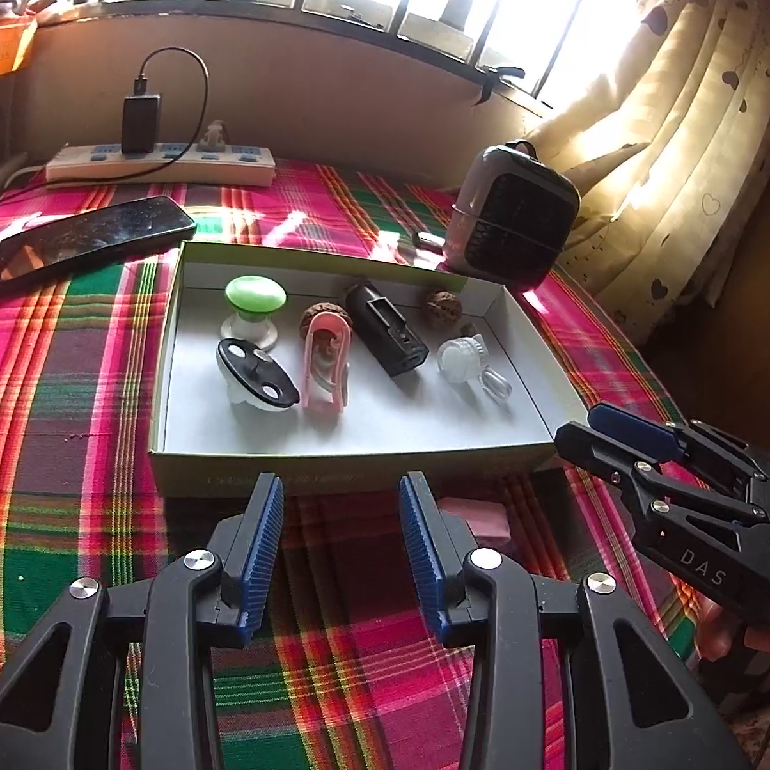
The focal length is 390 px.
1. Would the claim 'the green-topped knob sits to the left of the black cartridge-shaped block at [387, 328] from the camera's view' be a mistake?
no
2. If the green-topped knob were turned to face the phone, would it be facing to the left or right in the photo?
left
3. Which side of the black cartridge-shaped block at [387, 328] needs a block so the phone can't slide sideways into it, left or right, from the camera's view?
left
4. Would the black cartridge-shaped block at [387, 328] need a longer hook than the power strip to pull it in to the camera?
no
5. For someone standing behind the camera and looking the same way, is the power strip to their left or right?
left
